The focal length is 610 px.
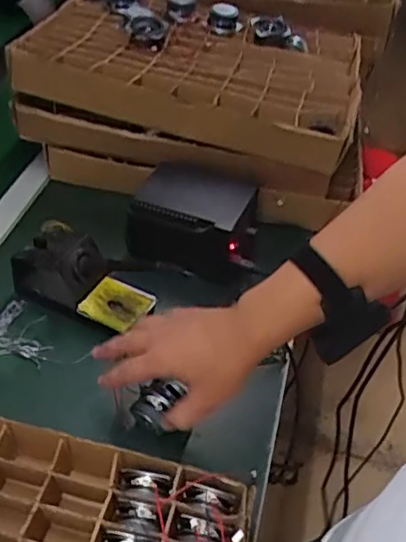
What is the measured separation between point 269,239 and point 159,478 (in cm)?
42.3

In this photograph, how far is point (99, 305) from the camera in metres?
0.72

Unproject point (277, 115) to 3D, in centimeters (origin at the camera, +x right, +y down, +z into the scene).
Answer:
(9.6, -20.0, 81.0)

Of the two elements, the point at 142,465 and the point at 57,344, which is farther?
the point at 57,344

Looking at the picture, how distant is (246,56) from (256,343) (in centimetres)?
54.5

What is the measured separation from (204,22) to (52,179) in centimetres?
33.6

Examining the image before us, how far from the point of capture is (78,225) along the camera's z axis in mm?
922

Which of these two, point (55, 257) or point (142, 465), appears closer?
point (142, 465)

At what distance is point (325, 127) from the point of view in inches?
31.76

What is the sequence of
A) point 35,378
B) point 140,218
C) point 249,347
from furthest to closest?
point 140,218 → point 35,378 → point 249,347

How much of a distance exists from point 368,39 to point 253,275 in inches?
20.97

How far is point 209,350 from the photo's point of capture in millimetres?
525

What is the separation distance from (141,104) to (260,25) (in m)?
0.25

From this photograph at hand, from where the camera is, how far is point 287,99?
0.83 m

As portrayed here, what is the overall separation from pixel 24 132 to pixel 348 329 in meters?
0.59

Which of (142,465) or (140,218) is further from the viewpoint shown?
(140,218)

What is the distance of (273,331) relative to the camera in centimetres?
51.7

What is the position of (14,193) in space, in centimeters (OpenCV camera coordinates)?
(-28.1, -11.4, 91.5)

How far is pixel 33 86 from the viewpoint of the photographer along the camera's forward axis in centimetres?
84.5

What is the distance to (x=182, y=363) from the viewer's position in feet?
1.75

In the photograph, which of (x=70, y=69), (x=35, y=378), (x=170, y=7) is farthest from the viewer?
(x=170, y=7)

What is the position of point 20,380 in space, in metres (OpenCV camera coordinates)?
(-0.199, 0.120, 0.663)

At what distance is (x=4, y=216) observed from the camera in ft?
2.89
